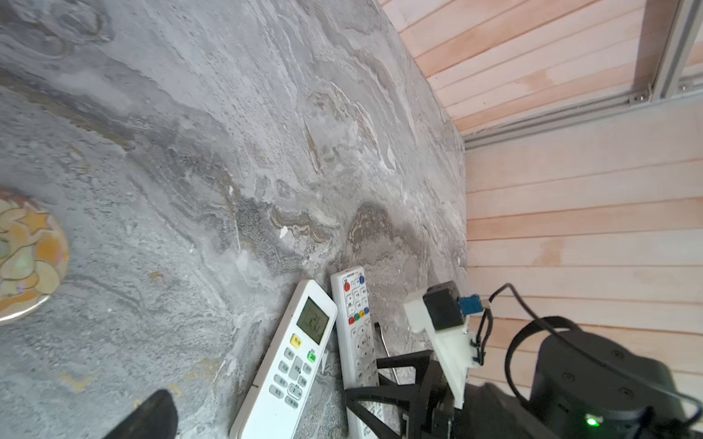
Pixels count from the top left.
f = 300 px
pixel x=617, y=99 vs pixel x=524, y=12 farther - Pixel x=617, y=99.
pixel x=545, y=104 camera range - 31 inches.
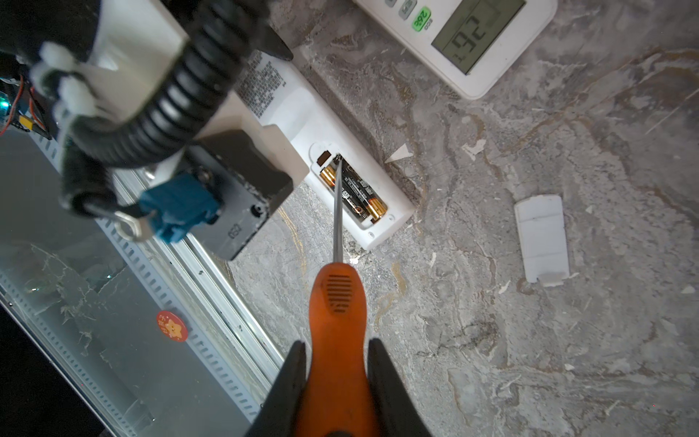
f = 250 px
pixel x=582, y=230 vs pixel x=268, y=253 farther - Pixel x=268, y=253.
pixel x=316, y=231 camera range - 9 inches.
